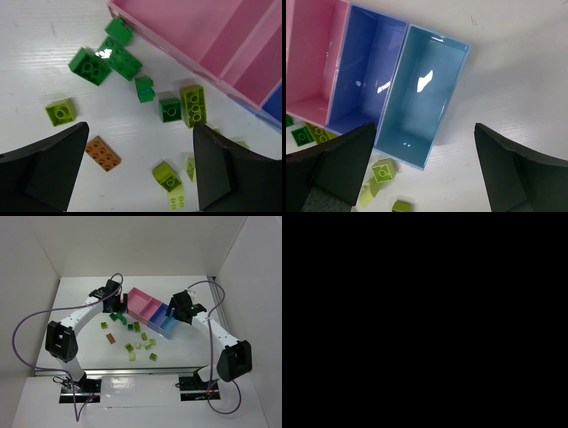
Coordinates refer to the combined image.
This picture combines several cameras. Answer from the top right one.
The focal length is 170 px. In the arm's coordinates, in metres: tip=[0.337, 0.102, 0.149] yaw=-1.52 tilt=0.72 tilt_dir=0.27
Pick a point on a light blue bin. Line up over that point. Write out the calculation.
Light blue bin: pixel (423, 93)
Going straight down, the gripper lands at: (443, 102)
Gap right in the image ≈ -0.033 m
Gap up in the image ≈ 0.016 m
Image right, in the arm's axes = (cos(yaw), sin(yaw)) = (cos(-1.52), sin(-1.52)) = (0.051, -0.999)
Image up, in the arm's axes = (-sin(yaw), cos(yaw)) = (0.999, 0.051)
Move = gap right · image right + gap up · image up = -0.033 · (0.051, -0.999) + 0.016 · (0.999, 0.051) = (0.014, 0.034) m
Goal = tip + move = (0.337, 0.102) + (0.014, 0.034) = (0.351, 0.136) m
Length of the move = √(0.014² + 0.034²) = 0.037 m
Lined up before moving (within 0.02 m)? 0.037 ≥ 0.02, so no
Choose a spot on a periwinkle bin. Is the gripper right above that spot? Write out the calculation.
Periwinkle bin: pixel (361, 71)
Going straight down, the gripper lands at: (443, 102)
Gap right in the image ≈ -0.128 m
Gap up in the image ≈ 0.050 m
Image right, in the arm's axes = (cos(yaw), sin(yaw)) = (cos(-1.52), sin(-1.52)) = (0.051, -0.999)
Image up, in the arm's axes = (-sin(yaw), cos(yaw)) = (0.999, 0.051)
Move = gap right · image right + gap up · image up = -0.128 · (0.051, -0.999) + 0.050 · (0.999, 0.051) = (0.043, 0.130) m
Goal = tip + move = (0.337, 0.102) + (0.043, 0.130) = (0.380, 0.232) m
Length of the move = √(0.043² + 0.130²) = 0.137 m
Lined up (within 0.02 m)? 0.137 ≥ 0.02, so no
